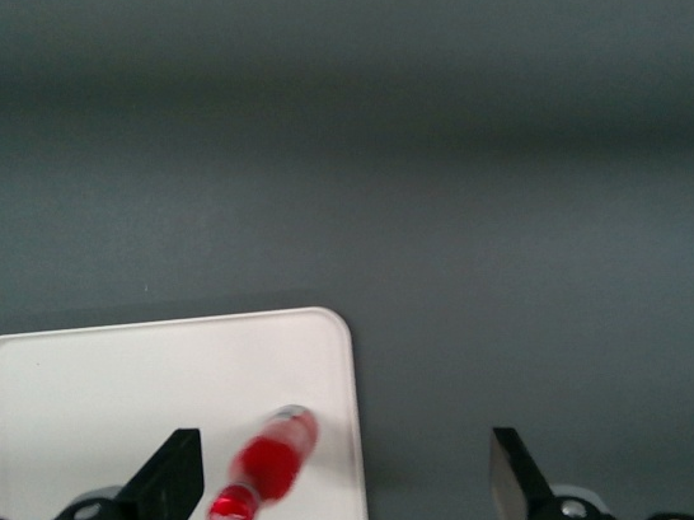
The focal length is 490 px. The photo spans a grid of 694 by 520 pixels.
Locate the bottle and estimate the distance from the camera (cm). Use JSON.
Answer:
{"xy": [262, 471], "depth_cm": 33.9}

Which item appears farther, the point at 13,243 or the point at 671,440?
the point at 13,243

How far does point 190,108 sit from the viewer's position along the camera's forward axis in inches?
19.05

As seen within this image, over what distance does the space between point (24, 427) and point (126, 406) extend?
0.10 metres

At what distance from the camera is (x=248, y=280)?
0.47m

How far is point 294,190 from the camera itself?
468 millimetres

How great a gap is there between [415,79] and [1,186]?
1.358ft

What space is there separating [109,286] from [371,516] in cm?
33.3

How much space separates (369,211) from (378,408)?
7.31 inches

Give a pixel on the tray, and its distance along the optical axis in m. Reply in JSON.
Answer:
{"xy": [113, 397], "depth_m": 0.475}

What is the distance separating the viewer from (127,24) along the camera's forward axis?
494 millimetres

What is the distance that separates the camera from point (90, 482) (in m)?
0.48

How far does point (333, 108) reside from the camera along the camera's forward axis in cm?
47.2

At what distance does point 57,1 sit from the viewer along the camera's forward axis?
0.50 metres

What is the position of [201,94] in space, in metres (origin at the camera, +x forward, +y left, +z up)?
(0.484, 0.141, 0.161)

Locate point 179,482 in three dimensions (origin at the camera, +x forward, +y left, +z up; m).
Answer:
(0.125, 0.042, -0.057)

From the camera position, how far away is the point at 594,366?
44.1cm
